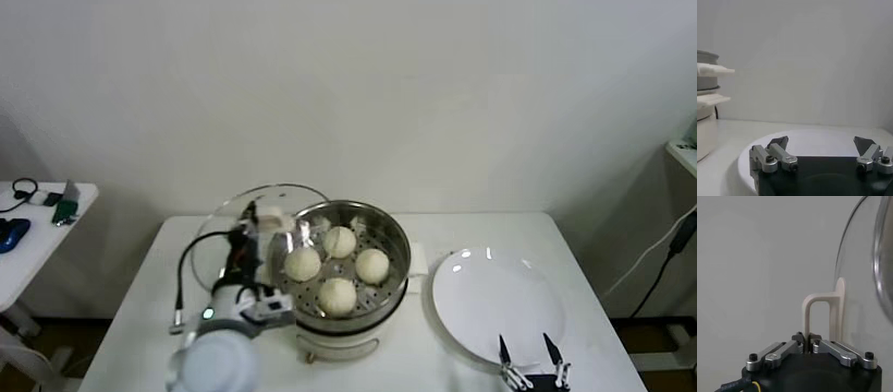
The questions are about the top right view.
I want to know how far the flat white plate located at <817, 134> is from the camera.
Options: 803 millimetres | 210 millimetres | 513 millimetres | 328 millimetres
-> 513 millimetres
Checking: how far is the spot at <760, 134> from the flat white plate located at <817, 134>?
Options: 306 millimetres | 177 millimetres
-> 177 millimetres
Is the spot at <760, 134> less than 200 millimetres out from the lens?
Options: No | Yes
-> No
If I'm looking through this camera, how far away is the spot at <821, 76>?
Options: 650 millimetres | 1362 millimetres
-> 650 millimetres
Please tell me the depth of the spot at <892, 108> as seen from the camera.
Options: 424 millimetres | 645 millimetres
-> 645 millimetres
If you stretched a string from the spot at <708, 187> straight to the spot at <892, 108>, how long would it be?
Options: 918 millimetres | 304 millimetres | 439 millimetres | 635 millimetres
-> 635 millimetres
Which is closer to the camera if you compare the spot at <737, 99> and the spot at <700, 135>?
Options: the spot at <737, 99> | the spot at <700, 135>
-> the spot at <700, 135>
